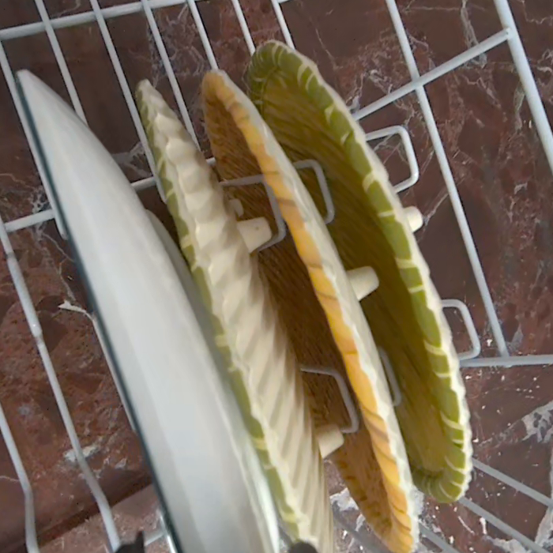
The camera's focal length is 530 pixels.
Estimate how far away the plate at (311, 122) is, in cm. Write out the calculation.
Physical size ≈ 13.9 cm
Edge pixels: (283, 44), (469, 478)
Apparent size = √((469 - 283)² + (478 - 44)²) = 472 px
Distance = focal length · physical size / apparent size = 530 · 13.9 / 472 = 15.6 cm
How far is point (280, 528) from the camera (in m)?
0.111
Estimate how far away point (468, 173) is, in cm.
37.3
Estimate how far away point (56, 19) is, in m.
0.276
